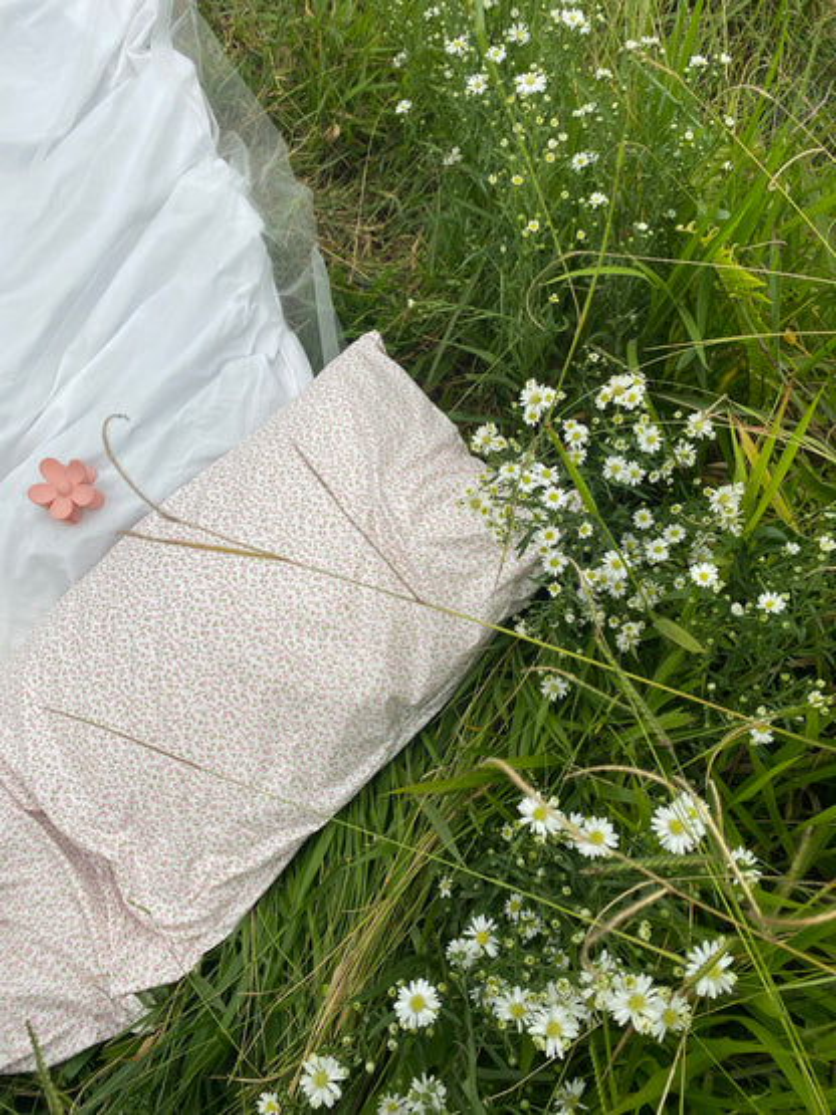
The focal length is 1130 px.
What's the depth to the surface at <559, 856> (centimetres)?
77.5
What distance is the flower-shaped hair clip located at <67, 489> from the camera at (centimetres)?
101.9
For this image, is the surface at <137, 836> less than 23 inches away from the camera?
No
